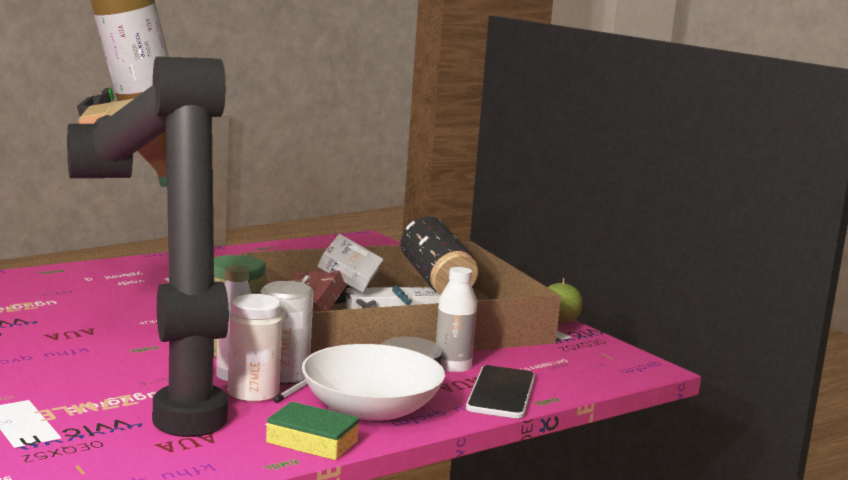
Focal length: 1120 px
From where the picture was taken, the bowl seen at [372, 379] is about 1.45 meters away.
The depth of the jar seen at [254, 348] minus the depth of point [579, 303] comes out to -0.38 meters.
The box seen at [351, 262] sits 1.68 meters from the camera.
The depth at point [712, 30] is 4.42 meters.
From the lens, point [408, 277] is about 1.88 meters away.
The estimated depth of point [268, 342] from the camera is 1.36 meters.
